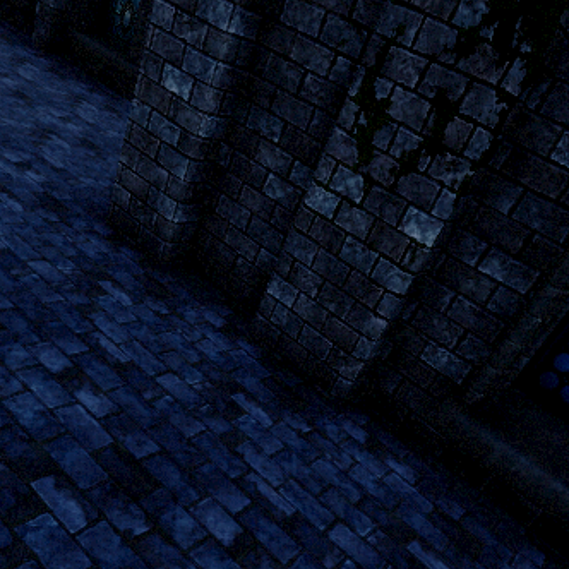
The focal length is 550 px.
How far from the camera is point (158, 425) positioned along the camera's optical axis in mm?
3175

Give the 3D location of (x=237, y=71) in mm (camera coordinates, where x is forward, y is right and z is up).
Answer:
(4558, -369, 1585)

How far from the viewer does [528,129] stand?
350cm

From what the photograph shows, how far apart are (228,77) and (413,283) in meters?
2.15

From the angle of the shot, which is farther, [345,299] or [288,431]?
[345,299]

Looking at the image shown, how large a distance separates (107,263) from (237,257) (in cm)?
110

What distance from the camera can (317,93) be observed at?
4277 mm

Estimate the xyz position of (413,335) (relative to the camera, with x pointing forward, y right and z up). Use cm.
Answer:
(402, 94, -39)

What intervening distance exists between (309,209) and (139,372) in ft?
5.45

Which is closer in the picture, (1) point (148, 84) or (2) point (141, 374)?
(2) point (141, 374)

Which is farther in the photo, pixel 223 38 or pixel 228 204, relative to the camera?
pixel 228 204

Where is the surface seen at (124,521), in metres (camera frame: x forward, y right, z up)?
(2.49, -0.78, -1.15)

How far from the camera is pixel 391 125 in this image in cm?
368

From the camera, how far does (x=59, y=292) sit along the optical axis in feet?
13.2

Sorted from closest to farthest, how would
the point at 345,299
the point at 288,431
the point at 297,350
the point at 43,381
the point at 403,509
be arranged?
the point at 43,381
the point at 403,509
the point at 288,431
the point at 345,299
the point at 297,350

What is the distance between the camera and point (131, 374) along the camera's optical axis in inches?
138

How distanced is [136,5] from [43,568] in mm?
9731

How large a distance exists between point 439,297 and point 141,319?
2.18 meters

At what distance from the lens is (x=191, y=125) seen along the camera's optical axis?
4617mm

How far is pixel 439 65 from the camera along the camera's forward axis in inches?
137

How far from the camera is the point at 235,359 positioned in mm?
4149

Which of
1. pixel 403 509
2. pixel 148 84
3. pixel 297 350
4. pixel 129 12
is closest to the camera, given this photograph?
pixel 403 509

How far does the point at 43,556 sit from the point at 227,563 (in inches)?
33.3
